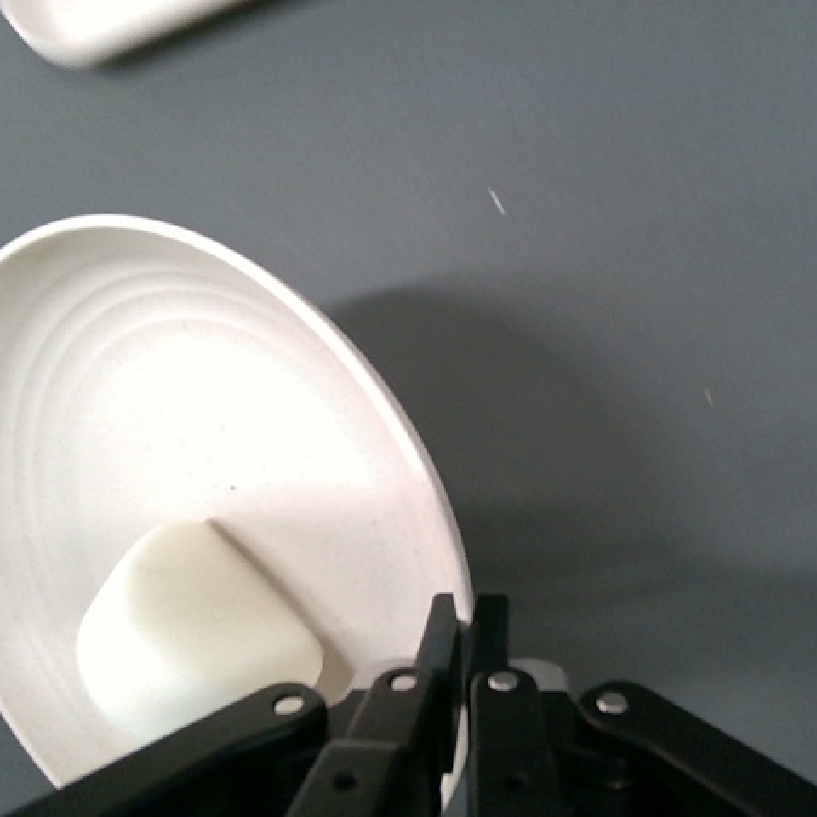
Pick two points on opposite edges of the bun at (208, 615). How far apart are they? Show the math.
Actual size ≈ 6.4 cm
Endpoints: (77, 661), (280, 591)
Size in pixels = √((280 - 77)² + (661 - 591)²) = 215 px
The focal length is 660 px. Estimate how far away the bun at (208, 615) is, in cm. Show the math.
Distance from the camera = focal length · actual size / size in pixels = 660 · 6.4 / 215 = 19.6 cm
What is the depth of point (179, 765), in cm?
9.8
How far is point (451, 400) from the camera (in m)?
0.249
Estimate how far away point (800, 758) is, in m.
0.236
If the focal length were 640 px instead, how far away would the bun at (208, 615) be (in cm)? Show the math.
Distance from the camera = focal length · actual size / size in pixels = 640 · 6.4 / 215 = 19.1 cm
